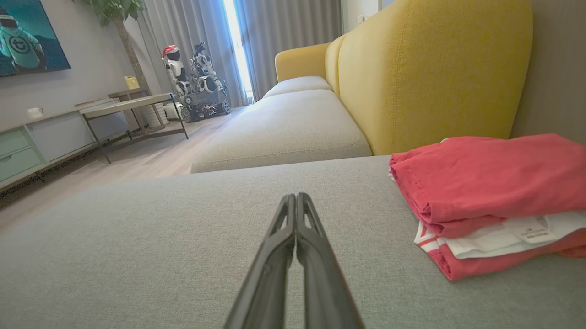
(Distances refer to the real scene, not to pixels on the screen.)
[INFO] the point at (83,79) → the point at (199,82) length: 1339 mm
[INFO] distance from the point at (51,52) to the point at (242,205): 2968 mm
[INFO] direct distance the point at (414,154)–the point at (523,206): 130 mm
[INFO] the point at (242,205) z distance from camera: 326 mm
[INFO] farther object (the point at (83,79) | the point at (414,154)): the point at (83,79)
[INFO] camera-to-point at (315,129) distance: 706 mm
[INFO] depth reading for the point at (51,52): 1937 mm
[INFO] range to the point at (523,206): 176 mm
